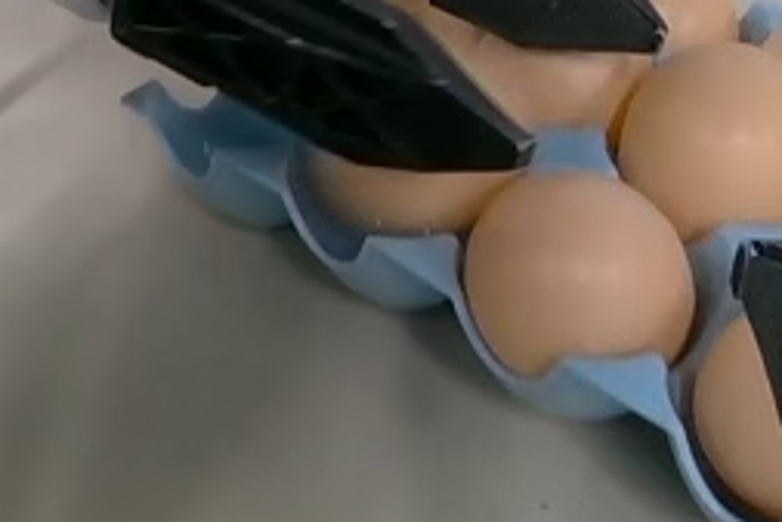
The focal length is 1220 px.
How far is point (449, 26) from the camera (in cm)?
28.0
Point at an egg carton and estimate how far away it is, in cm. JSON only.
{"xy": [236, 159], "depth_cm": 27.3}
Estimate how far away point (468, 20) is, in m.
0.277
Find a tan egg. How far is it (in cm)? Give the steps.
Pixel: (573, 270)
Edge pixels: (464, 284), (681, 254)
Apparent span = sqrt((681 - 464)^2 + (284 - 254)^2) = 219 px
Actual span ≈ 4.1 cm
Depth = focal length * actual span / apparent span = 1220 * 4.1 / 219 = 22.8 cm
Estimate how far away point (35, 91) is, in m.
0.368
